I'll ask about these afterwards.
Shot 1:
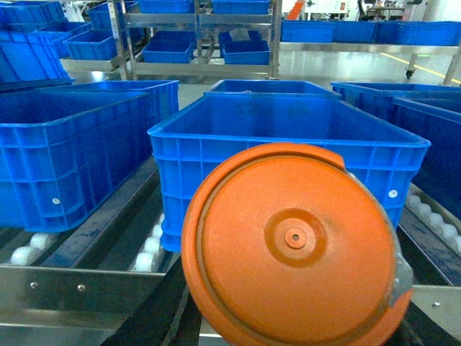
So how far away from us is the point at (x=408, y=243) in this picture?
I'd say 16.2 in.
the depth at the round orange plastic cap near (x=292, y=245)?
2.5 in, roughly.
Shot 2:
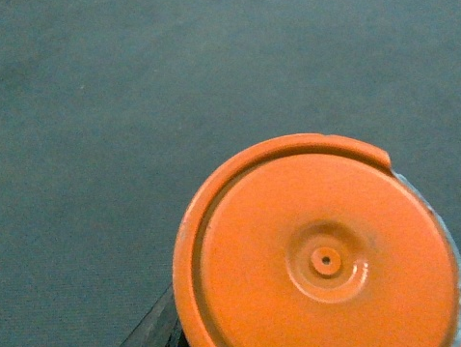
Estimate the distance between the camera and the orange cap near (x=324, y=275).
Its depth is about 2.5 in.
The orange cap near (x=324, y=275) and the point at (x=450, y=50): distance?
Approximately 24.0 in.
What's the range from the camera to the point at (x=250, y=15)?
Estimated at 27.3 in.
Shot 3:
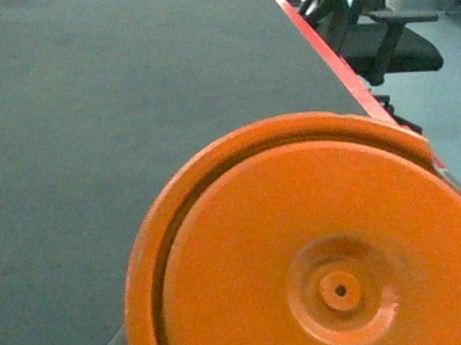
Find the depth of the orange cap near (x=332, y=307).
2.6 in or so.
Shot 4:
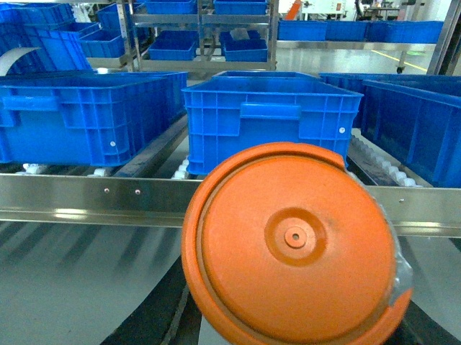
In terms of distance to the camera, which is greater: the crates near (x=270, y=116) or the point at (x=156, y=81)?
I think the point at (x=156, y=81).
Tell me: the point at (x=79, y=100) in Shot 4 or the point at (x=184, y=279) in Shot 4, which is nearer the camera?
The point at (x=184, y=279) in Shot 4 is nearer.
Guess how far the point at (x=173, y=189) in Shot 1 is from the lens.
It's 13.8 in away.
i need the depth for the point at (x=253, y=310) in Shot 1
Estimated at 2.5 in.
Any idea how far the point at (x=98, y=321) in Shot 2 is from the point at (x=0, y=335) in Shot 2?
It comes to 2.8 in.
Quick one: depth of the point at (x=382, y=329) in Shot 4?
Its depth is about 2.4 in.
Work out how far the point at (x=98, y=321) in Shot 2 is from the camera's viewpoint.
The depth is 11.2 in.
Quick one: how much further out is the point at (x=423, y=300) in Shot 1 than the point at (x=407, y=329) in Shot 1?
About 11.0 in.
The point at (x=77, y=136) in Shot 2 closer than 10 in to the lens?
No
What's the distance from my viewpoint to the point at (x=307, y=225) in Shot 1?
Depth: 2.5 in.
